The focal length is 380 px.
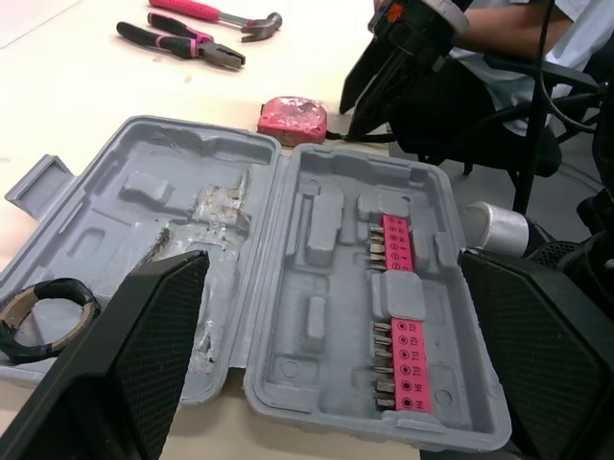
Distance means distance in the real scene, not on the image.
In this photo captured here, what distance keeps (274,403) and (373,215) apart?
14.4 cm

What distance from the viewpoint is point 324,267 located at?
0.760 feet

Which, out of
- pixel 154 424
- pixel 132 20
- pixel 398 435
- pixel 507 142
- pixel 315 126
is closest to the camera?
pixel 154 424

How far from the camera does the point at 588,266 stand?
30.7cm

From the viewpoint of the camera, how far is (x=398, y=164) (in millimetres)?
281

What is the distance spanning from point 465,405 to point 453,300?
0.06 metres

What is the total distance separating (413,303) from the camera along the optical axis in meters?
0.21

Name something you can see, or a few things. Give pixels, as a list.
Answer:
- black ring [43, 308]

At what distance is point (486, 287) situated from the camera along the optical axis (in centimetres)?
8.8

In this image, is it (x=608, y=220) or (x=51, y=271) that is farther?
(x=608, y=220)

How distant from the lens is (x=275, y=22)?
1.553 feet

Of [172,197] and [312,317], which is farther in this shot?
[172,197]

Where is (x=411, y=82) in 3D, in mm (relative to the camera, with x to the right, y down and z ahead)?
(85, -119, 302)

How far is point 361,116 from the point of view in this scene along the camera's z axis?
12.57 inches

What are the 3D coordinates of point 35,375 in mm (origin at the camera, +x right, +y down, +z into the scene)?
(-116, 63, 161)

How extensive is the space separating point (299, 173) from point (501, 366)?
0.22 metres

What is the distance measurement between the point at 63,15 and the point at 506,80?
81.0 centimetres

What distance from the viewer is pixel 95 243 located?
0.732 feet
